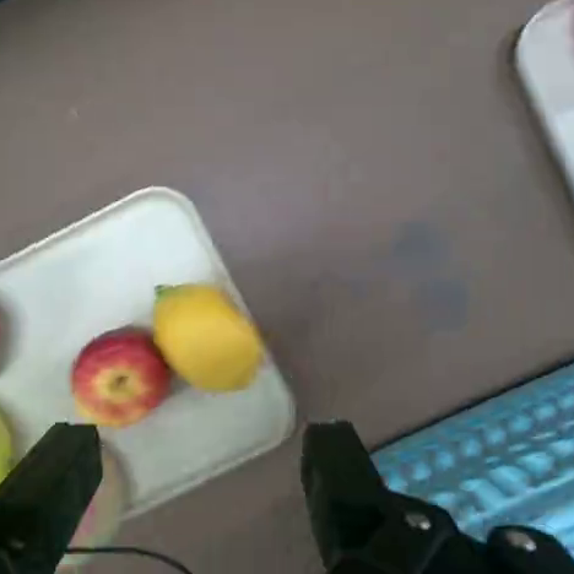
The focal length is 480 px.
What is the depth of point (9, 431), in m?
0.370
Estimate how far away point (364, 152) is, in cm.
36.7
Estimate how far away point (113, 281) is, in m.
0.366
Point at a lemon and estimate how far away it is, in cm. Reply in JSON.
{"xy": [209, 341], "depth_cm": 30.9}
